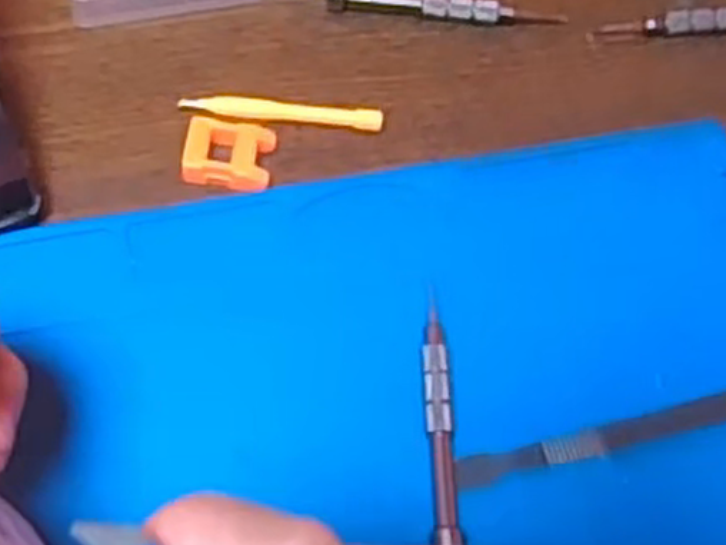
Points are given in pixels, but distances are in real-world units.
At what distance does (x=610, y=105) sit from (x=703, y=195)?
0.058 meters

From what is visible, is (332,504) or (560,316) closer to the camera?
(332,504)

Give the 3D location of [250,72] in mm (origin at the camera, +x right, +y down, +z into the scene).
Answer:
(-47, -84, 457)

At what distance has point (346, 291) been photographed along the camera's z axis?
1.337ft

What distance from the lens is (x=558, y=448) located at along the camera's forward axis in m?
0.397

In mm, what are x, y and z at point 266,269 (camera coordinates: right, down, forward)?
(-36, -1, 409)

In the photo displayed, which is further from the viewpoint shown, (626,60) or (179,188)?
(626,60)

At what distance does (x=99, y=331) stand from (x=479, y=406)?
14.0cm

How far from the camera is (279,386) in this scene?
15.25 inches

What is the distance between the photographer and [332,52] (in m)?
0.467

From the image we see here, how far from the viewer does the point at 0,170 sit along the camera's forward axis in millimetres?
396

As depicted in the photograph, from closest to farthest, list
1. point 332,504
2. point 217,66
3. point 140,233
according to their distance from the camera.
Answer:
point 332,504
point 140,233
point 217,66

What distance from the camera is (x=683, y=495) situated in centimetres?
40.1

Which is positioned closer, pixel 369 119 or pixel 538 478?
pixel 538 478

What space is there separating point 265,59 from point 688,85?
18.5 centimetres

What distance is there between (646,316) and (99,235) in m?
0.212

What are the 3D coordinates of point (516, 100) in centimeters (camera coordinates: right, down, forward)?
(6.5, -7.3, 47.2)

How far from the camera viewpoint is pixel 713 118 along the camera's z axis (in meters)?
0.479

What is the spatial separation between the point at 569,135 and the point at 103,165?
196 mm

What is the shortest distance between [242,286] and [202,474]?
0.245 ft

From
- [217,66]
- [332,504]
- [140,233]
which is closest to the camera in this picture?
[332,504]

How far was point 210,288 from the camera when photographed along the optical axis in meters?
0.404

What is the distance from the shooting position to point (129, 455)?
0.367 m
